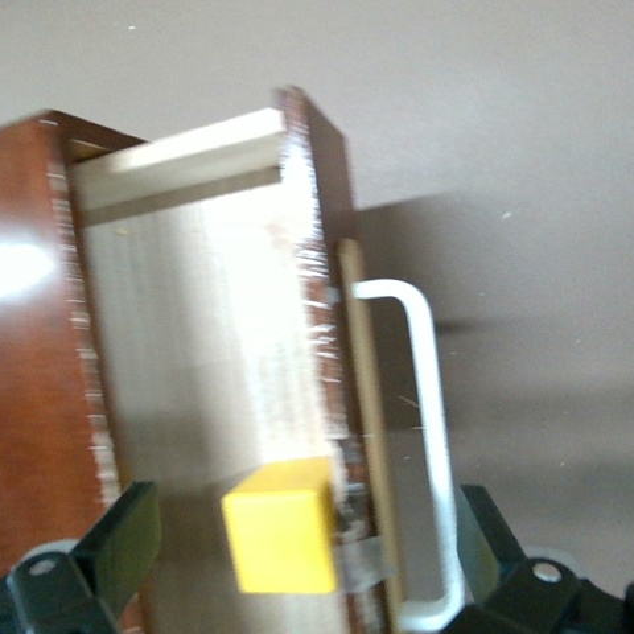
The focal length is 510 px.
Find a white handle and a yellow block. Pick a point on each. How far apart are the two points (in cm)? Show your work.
White handle: at (419, 614), depth ≈ 24.2 cm
Yellow block: at (278, 514), depth ≈ 22.0 cm
Difference across the image ≈ 8.7 cm
Depth difference = 24.2 − 22.0 = 2.2 cm
Distance = √(difference across the image² + depth difference²) = √(8.7² + 2.2²) = 9.0 cm
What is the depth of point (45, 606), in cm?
9.1
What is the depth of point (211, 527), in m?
0.27
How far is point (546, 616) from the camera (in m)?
0.09
